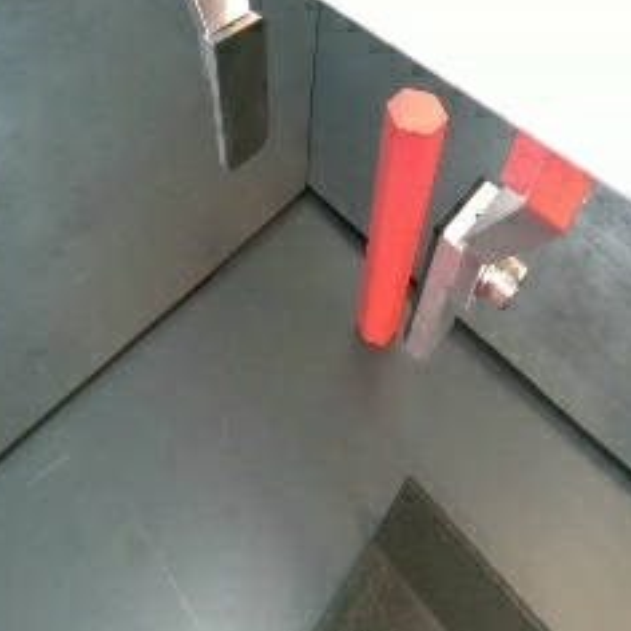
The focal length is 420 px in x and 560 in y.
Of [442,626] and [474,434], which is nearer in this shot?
[442,626]

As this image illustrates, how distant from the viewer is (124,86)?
12.23 inches

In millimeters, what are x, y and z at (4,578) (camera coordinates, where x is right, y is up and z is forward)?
(-194, -123, 251)

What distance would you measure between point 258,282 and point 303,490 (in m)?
0.143

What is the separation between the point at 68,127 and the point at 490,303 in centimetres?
32.9

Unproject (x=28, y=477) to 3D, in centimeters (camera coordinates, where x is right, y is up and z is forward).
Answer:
(-20.0, -8.4, 28.0)

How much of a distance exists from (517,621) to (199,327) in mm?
260

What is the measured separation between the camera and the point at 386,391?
12.62 inches

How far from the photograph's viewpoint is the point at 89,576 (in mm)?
254

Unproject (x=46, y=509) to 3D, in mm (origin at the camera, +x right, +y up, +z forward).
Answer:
(-180, -98, 271)

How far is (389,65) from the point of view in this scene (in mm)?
369

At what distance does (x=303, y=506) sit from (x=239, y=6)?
231mm

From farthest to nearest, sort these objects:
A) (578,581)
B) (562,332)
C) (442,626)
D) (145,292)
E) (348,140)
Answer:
(348,140)
(145,292)
(562,332)
(578,581)
(442,626)

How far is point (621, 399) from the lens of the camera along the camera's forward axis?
29.0cm

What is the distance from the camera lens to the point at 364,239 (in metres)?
0.391

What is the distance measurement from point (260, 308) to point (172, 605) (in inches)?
6.90

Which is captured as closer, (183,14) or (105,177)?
(105,177)

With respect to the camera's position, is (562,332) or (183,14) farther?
(183,14)

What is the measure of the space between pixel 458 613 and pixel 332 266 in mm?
219

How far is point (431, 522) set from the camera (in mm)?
246

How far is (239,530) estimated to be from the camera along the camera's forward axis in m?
0.270

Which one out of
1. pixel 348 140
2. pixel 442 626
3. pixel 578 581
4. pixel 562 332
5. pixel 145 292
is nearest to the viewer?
pixel 442 626

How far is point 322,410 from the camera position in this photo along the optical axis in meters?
0.312
